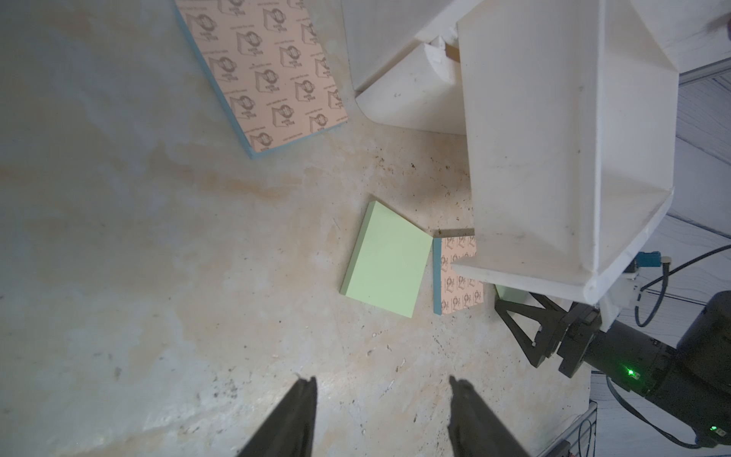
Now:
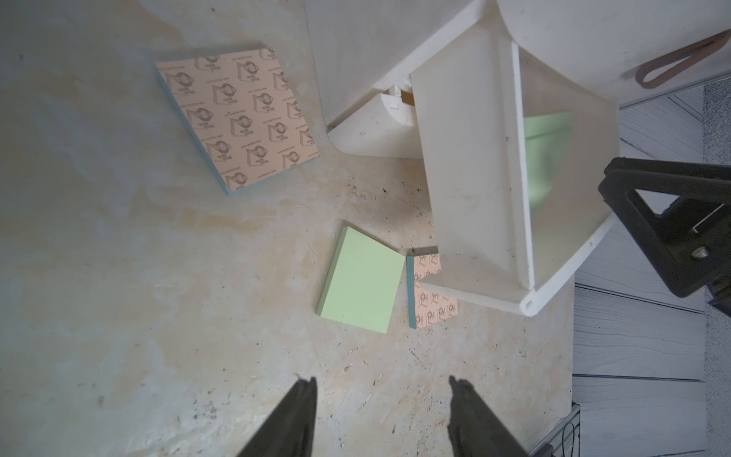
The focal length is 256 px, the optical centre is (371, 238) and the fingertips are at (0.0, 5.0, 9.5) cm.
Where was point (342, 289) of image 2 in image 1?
[368, 268]
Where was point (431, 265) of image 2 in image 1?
[459, 248]
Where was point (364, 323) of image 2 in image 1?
[389, 306]
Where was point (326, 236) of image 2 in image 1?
[352, 211]
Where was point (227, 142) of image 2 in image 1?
[252, 98]
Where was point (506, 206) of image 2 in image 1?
[570, 173]
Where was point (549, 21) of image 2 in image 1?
out of view
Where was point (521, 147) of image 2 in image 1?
[599, 99]
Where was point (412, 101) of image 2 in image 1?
[456, 55]
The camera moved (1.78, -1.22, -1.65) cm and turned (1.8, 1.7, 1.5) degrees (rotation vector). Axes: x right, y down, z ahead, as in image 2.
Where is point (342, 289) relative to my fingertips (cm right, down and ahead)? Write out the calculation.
Match in image 1: (368, 268)
Lens distortion: small
With the camera's turn undone = (368, 268) rotated by (-1.8, -1.7, -1.5) degrees = (361, 276)
Shift in x = 361 - 342 = 19 px
Pixels from centre = 361 - 371 = -10 px
Depth = (focal length * move right - pixels from centre * move ahead) / shift = (256 * 1.78 - (-10) * (-1.65)) / 19 = (455.68 - 16.5) / 19 = 439.18 / 19 = 23.1 cm
Right of the camera ≈ -2.6 cm
Down from the camera ≈ 4.3 cm
From the fingertips = (right, down, depth) - fingertips = (-2.6, 4.3, 23.1) - (0.0, 5.0, 9.5) = (-2.6, -0.7, 13.6) cm
Would the fingertips close on that exact spot? no
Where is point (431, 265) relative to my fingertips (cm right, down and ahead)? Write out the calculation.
Match in image 1: (459, 248)
Lens distortion: small
With the camera's turn undone = (459, 248) rotated by (-1.8, -1.7, -1.5) degrees = (451, 254)
Shift in x = 451 - 431 = 20 px
Pixels from centre = 451 - 371 = 80 px
Depth = (focal length * move right - pixels from centre * move ahead) / shift = (256 * 1.78 - 80 * (-1.65)) / 20 = (455.68 - (-132)) / 20 = 587.68 / 20 = 29.4 cm
Right of the camera ≈ 7.0 cm
Down from the camera ≈ 2.9 cm
From the fingertips = (right, down, depth) - fingertips = (7.0, 2.9, 29.4) - (0.0, 5.0, 9.5) = (7.0, -2.1, 19.9) cm
Would the fingertips close on that exact spot? no
